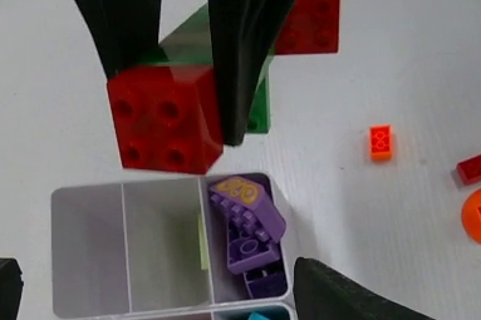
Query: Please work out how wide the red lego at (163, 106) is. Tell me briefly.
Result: Probably around 35 mm.
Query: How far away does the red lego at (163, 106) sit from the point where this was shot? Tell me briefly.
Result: Close to 154 mm.
